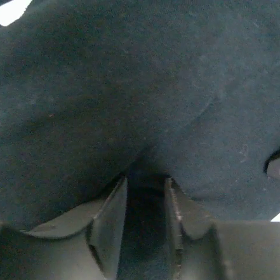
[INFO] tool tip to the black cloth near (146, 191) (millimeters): 6
